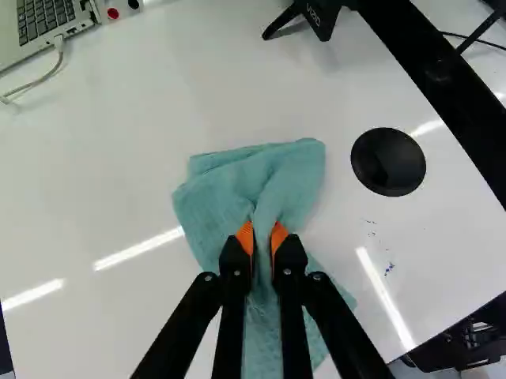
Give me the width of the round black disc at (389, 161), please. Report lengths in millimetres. 89mm
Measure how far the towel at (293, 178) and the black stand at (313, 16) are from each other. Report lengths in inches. 7.6in
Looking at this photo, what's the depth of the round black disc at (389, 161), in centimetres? 22.6cm
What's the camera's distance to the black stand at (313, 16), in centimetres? 21.3cm
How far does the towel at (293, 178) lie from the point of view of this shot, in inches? 7.7in
